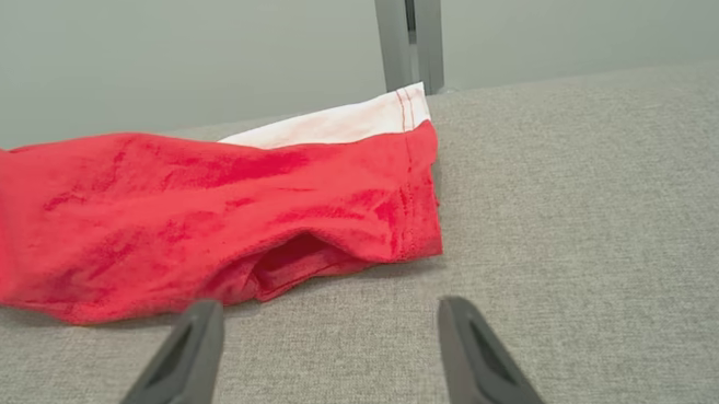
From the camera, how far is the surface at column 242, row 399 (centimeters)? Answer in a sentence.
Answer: That's 20.2 cm.
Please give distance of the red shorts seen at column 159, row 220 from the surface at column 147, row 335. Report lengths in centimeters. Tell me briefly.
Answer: About 5.6 cm.
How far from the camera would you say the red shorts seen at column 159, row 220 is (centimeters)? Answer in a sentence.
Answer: I'd estimate 25.7 cm.
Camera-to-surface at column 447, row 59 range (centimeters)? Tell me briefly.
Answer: 73.6 cm or so.
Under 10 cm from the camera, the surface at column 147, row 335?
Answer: no
